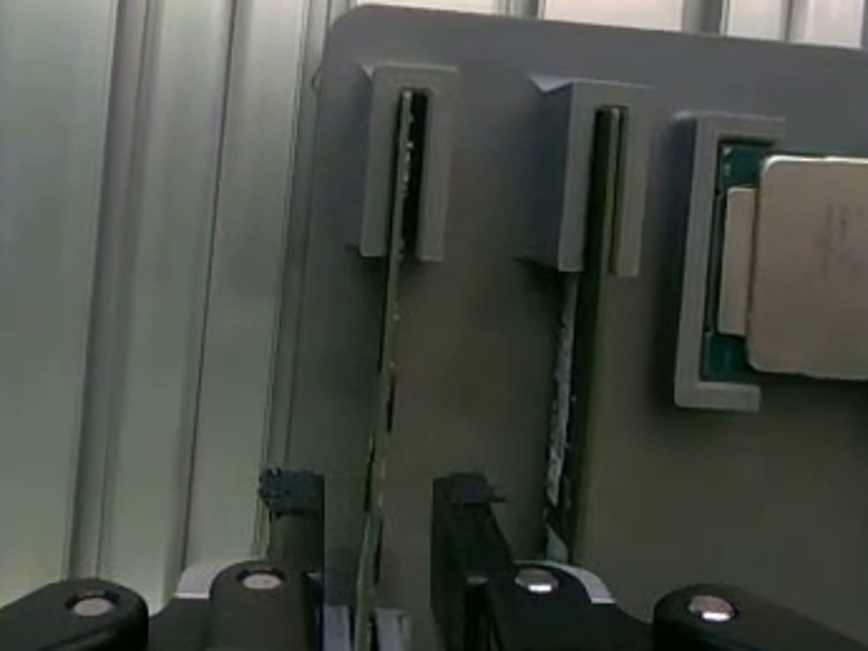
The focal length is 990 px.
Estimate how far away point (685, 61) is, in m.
0.205
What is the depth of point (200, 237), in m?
0.208
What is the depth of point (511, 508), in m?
0.203
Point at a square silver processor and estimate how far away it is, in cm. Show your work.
Position in the image: (846, 295)
Opposite edges: (839, 377), (856, 159)
Span in pixels = sqrt((856 - 839)^2 + (377 - 159)^2) = 219 px
Actual span: about 4.3 cm
Depth = focal length * actual span / span in pixels = 990 * 4.3 / 219 = 19.4 cm
